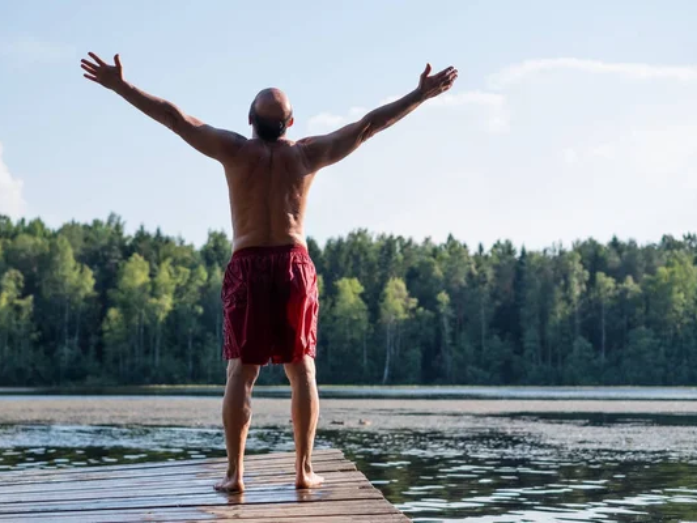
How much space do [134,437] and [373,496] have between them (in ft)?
96.8

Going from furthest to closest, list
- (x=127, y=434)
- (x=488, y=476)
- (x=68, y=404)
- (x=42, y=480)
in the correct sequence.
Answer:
(x=68, y=404) → (x=127, y=434) → (x=488, y=476) → (x=42, y=480)

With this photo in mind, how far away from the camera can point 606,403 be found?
63884 millimetres

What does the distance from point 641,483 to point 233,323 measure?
719 inches

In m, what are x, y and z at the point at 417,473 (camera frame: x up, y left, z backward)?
(-4.39, -1.43, -24.36)

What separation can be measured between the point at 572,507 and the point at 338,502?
1374cm

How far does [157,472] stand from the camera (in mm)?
7902

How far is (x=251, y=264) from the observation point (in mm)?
6343

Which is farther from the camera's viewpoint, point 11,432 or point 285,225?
point 11,432

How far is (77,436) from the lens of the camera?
117 feet

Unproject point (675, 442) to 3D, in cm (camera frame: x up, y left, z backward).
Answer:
(-504, -910, -3290)

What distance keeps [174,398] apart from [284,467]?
65.1m

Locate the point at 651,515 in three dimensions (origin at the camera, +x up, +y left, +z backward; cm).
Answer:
(-395, -471, -1833)

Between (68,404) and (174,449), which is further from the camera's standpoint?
(68,404)

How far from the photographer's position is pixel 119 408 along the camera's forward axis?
56274 mm

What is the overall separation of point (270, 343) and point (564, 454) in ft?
79.4

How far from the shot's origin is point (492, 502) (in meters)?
19.8

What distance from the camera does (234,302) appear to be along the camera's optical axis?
20.9ft

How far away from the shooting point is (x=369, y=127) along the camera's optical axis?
256 inches

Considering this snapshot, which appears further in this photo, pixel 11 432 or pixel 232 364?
pixel 11 432

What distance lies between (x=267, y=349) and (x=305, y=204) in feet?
2.80

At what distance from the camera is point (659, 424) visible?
1652 inches

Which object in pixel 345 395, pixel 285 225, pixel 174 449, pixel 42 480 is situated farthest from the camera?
pixel 345 395
